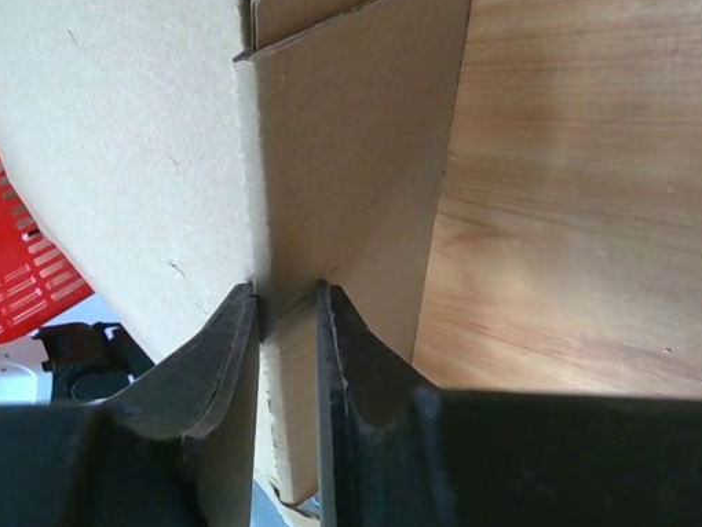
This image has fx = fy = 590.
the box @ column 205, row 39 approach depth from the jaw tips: 0.9 cm
